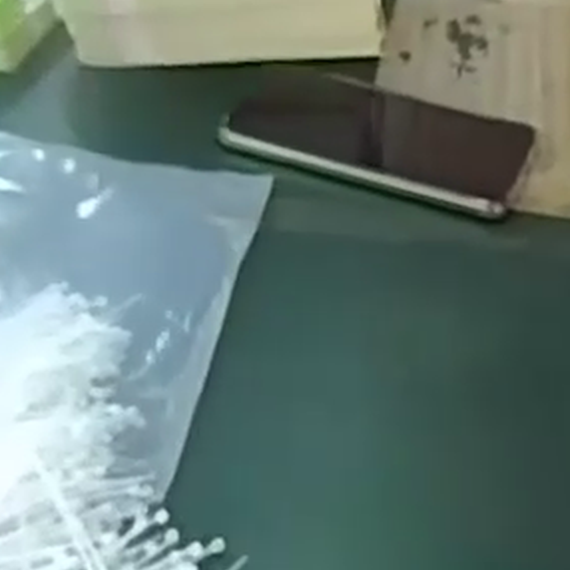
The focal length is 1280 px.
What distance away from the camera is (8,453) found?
52.8 cm

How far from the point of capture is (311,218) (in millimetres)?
645

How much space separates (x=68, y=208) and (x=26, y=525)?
0.19m

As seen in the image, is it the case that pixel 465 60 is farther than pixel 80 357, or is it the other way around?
pixel 465 60

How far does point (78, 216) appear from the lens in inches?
25.03

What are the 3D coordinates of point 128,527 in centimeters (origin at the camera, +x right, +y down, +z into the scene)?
(-5.9, 9.1, 50.3)

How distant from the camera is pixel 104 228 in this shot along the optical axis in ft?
2.08

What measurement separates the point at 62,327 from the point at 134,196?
10.4 centimetres

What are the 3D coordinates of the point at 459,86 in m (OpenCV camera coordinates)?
(0.100, -0.114, 0.727)

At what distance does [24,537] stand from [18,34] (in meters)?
0.34

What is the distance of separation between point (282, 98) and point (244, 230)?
102 mm

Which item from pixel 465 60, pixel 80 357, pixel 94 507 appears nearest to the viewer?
pixel 94 507

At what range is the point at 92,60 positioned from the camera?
726 millimetres

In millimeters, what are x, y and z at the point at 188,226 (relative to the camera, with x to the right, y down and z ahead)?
(-48, -30, 639)

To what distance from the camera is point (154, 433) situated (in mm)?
537

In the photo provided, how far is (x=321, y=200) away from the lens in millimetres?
650

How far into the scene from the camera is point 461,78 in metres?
0.73

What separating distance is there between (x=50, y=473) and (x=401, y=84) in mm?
326

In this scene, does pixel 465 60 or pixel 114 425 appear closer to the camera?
pixel 114 425

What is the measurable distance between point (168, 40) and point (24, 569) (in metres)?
0.34

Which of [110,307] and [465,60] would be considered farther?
[465,60]

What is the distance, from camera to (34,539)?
0.49m

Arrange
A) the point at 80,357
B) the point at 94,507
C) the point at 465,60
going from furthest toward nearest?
the point at 465,60, the point at 80,357, the point at 94,507
